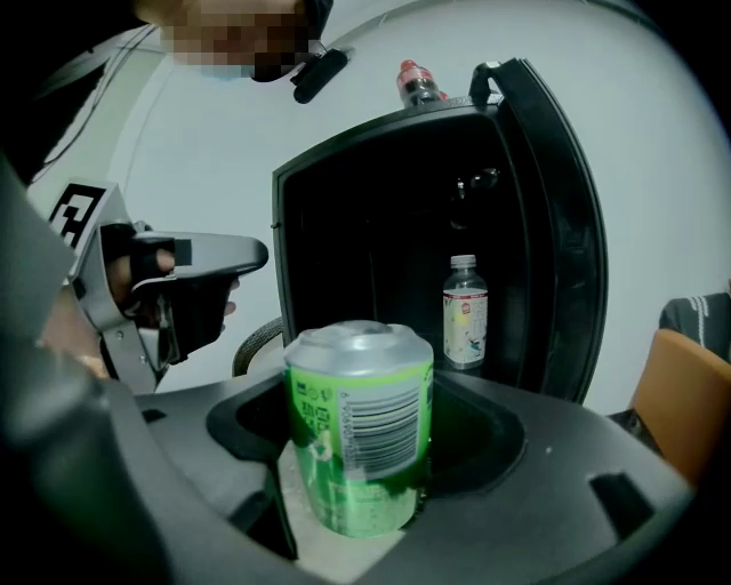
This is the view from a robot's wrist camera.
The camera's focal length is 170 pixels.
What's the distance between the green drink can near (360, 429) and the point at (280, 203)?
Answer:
30.3cm
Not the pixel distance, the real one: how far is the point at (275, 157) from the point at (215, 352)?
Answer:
111.1cm
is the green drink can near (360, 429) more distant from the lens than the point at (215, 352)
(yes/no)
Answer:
No
